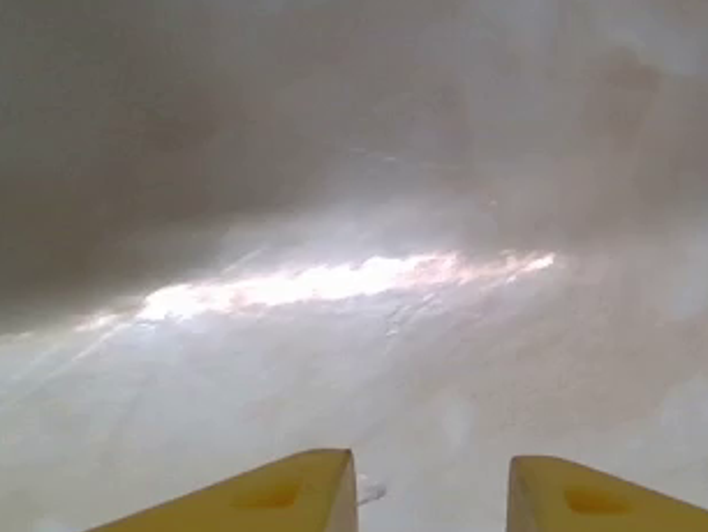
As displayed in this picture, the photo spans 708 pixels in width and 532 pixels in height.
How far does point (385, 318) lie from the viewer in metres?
0.129

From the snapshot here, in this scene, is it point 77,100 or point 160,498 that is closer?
point 77,100

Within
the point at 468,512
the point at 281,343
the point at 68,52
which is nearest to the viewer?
the point at 68,52

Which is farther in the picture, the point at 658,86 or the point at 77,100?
the point at 658,86

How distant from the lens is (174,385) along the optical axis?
12.3 cm

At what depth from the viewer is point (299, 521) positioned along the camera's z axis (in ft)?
0.253

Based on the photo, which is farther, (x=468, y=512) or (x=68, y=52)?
(x=468, y=512)

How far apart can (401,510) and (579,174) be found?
5.9 cm

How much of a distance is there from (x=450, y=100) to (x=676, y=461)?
86mm

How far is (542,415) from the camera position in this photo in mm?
148

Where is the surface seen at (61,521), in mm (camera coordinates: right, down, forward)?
(-38, 33, 127)

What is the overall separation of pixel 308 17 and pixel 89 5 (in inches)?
0.97

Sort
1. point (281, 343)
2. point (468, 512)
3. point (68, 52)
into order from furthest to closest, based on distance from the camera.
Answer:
point (468, 512), point (281, 343), point (68, 52)

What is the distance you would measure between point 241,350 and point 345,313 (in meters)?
0.015

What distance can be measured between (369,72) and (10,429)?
0.205 ft

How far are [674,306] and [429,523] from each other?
2.08 inches

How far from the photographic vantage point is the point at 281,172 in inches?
4.51

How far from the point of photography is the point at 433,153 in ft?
0.394

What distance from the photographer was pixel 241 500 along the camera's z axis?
0.082m

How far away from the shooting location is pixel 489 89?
4.67 inches

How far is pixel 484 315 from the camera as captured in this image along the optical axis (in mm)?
135

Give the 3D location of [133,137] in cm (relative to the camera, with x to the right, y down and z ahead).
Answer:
(-2.5, -1.5, 10.7)

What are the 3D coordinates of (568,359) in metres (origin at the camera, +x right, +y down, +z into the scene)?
(0.034, 0.015, 0.144)
